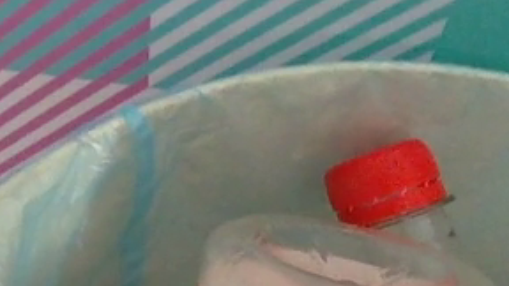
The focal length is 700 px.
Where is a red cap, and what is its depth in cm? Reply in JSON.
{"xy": [382, 186], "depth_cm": 17.9}
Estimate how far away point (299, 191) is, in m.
0.197
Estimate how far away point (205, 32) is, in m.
0.215
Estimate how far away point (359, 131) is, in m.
0.189
